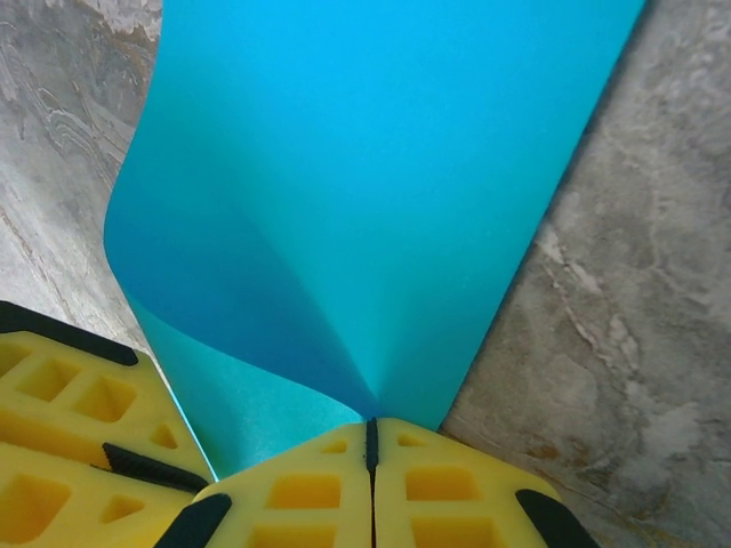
Input: Tell me if the spot at pixel column 390, row 206 is beyond 18 centimeters from the camera. Answer yes or no.
Output: No.
Input: What is the distance between the camera and the spot at pixel column 551, row 335?
Output: 6.7 centimeters.
Input: How much is the distance from the spot at pixel column 487, row 469 to the spot at pixel column 390, row 206?
Output: 4.5 centimeters.
